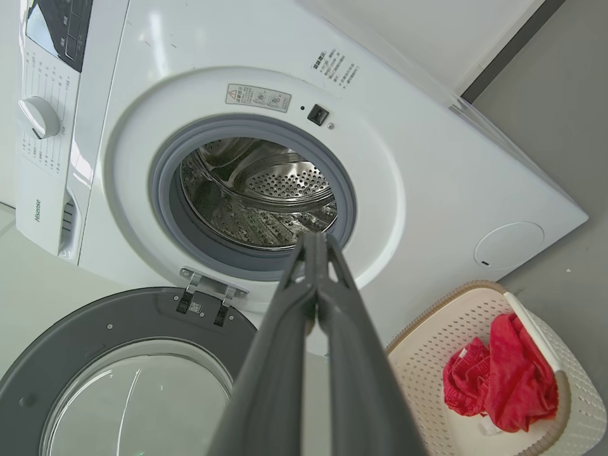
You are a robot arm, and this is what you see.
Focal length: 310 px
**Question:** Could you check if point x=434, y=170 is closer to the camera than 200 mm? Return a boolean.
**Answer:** False

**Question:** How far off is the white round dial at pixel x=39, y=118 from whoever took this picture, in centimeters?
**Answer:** 42.6

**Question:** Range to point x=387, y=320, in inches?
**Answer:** 26.7

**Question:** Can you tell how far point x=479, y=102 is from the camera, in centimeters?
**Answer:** 90.5

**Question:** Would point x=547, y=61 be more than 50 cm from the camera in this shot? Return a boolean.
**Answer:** True

